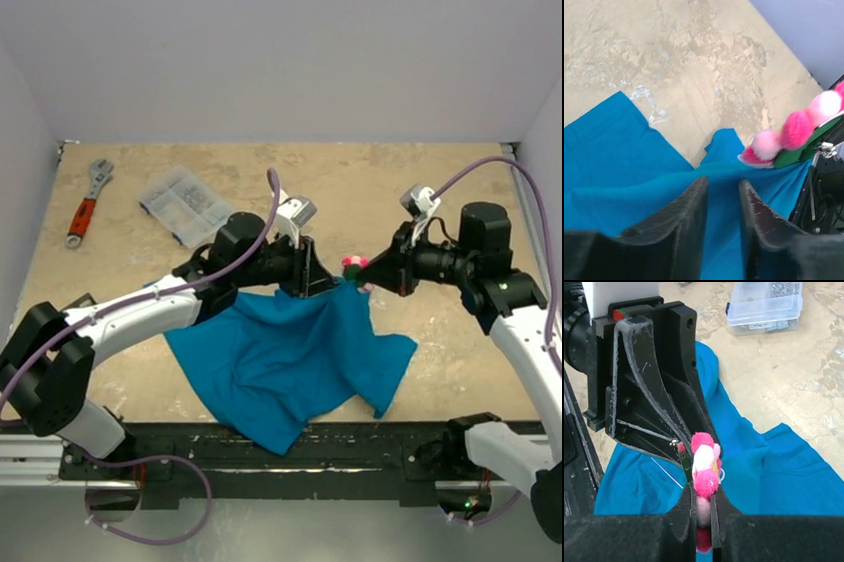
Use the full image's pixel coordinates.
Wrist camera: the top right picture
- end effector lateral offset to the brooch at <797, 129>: right 33 millimeters
